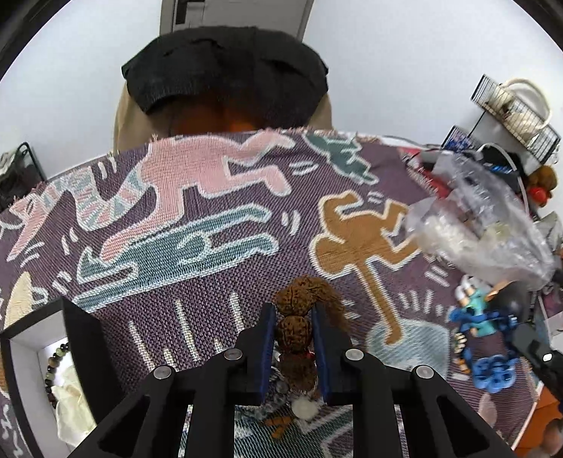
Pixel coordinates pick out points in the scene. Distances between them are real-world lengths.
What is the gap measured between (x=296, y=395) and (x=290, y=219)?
0.175 meters

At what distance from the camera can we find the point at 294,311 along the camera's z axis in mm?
116

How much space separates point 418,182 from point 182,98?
48.4cm

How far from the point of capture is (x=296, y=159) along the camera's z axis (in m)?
0.323

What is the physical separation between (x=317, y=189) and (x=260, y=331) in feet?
0.756

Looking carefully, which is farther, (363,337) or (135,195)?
(135,195)

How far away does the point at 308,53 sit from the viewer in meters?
0.456

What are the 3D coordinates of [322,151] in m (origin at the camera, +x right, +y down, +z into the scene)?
(0.061, -0.117, 0.336)

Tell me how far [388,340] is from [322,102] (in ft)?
1.694

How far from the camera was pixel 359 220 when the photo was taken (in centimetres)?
27.3

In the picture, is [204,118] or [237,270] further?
[204,118]

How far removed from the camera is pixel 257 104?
0.456m

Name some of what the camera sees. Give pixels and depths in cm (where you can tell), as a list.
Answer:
- patterned woven cloth (199, 273): 19.8 cm
- crumpled clear plastic bag (475, 221)
- open box (36, 338)

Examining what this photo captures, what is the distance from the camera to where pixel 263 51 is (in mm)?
412

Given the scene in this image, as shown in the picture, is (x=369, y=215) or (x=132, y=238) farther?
(x=369, y=215)

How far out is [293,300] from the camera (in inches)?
4.78

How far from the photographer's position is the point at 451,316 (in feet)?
0.693

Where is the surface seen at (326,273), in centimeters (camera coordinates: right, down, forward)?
(4.3, 4.3, 22.1)
